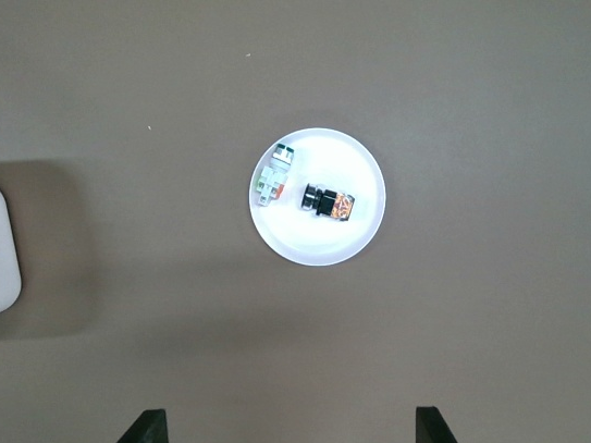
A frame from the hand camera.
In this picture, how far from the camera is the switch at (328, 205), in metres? 0.558 metres.
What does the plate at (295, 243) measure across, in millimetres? 186 millimetres.
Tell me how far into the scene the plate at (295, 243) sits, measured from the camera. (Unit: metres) 0.591 metres.
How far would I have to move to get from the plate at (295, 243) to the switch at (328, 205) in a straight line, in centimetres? 7.4 centimetres.
